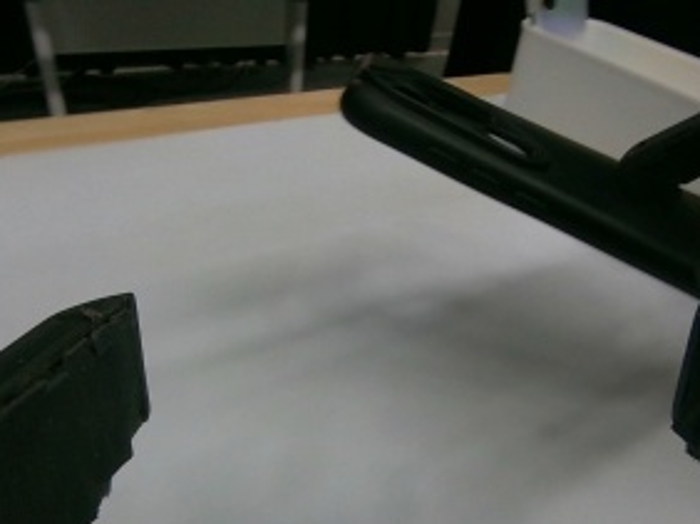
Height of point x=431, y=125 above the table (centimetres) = 12.4
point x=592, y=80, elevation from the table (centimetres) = 8.0
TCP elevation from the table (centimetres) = 11.6
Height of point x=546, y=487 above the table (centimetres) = 0.0
